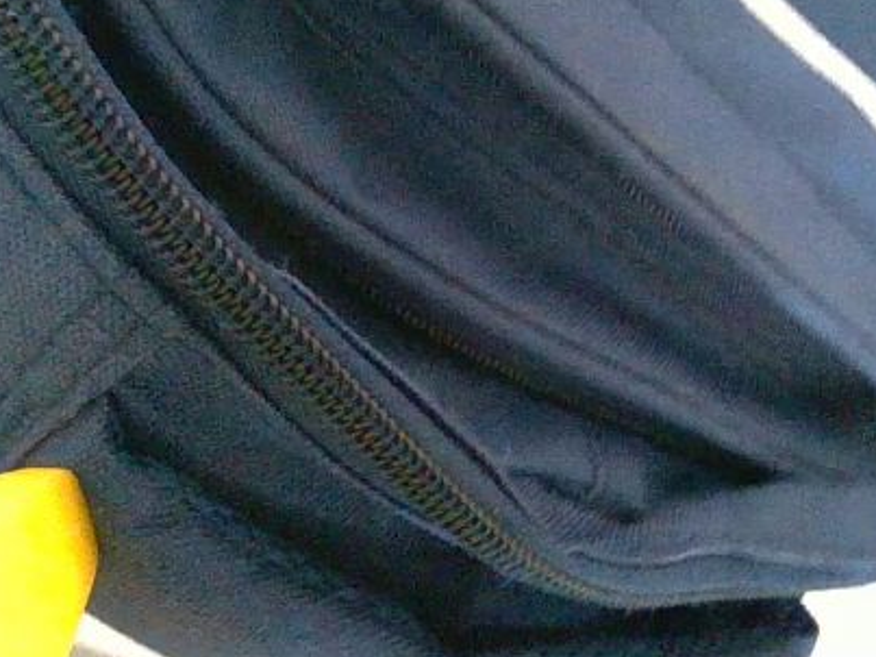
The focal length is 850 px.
Sideways distance, fingertips to the backpack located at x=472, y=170? Reply in plain English.
It's 0.3 inches left.
So how far away from us is the backpack in this picture? Reply in plain English.
Somewhere near 4.7 inches.
